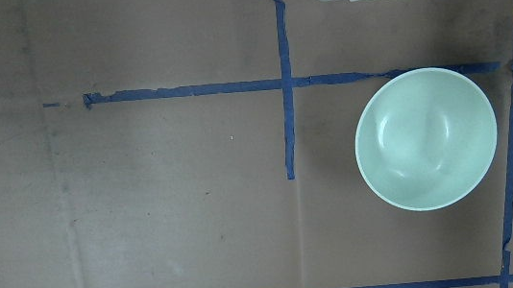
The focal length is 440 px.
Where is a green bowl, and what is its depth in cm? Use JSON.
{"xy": [426, 130], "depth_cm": 46.2}
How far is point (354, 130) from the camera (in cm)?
46.7
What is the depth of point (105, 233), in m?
0.486
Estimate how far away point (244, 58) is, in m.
0.446
